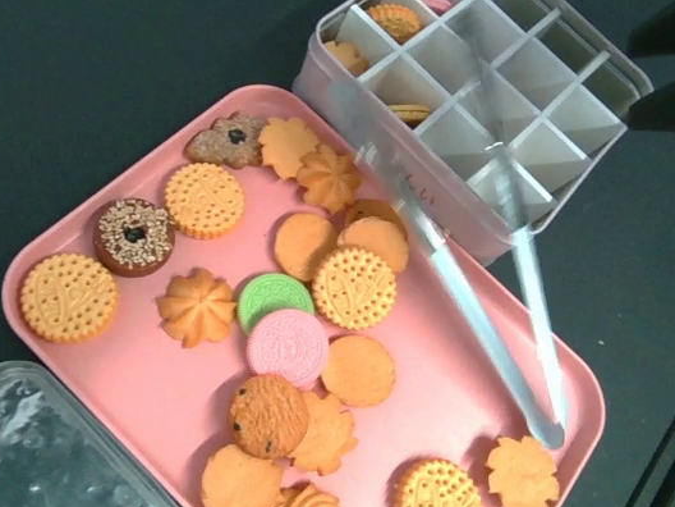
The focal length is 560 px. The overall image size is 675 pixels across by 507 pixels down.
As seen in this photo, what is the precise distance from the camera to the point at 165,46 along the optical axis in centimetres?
36.2

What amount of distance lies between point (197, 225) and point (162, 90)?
10.3cm

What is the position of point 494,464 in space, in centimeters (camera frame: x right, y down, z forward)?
(8.5, 11.5, 31.3)

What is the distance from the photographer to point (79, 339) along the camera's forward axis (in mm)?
271

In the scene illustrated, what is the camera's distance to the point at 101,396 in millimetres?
272

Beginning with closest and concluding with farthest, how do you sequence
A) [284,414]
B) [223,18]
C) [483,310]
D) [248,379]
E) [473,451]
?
[284,414]
[248,379]
[473,451]
[483,310]
[223,18]

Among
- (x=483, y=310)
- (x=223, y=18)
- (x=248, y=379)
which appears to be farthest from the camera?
(x=223, y=18)

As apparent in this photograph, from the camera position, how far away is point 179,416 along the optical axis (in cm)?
28.1

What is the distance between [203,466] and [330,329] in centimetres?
10.2

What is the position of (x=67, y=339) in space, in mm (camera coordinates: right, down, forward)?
(-136, 44, 268)

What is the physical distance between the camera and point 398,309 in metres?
0.342

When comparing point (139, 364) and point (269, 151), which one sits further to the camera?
point (269, 151)

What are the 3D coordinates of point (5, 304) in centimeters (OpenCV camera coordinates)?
(-16.7, 2.5, 26.4)

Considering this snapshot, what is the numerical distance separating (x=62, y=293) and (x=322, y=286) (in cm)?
13.9

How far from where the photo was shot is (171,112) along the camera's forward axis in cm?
34.6

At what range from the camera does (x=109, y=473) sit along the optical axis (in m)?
0.262

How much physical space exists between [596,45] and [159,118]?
307 mm

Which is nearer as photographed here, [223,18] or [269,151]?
[269,151]

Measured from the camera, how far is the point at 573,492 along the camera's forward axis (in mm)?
337

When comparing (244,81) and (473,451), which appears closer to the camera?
(473,451)

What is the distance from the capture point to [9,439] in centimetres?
25.2

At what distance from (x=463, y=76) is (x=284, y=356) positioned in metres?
0.222

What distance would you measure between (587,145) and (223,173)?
24.3cm
